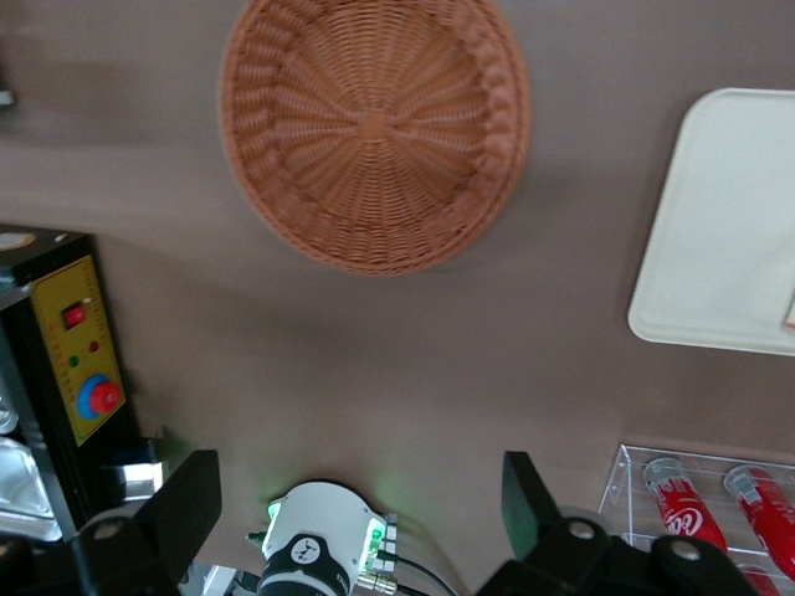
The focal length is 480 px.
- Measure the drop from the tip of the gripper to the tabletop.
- The fingertips are 397 millimetres off the tabletop.
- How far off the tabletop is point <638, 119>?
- Point <638, 119> is 0 millimetres above the tabletop.
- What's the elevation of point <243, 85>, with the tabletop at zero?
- Relative to the tabletop, the height of point <243, 85> is 35 millimetres.
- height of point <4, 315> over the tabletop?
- Relative to the tabletop, the height of point <4, 315> is 137 millimetres.
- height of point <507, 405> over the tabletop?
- Point <507, 405> is 0 millimetres above the tabletop.
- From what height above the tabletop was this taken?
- The lens's height over the tabletop is 517 millimetres.
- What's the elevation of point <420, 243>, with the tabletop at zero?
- Point <420, 243> is 31 millimetres above the tabletop.
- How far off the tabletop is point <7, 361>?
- Measured up from the tabletop, point <7, 361> is at 136 millimetres.
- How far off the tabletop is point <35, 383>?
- Point <35, 383> is 130 millimetres above the tabletop.
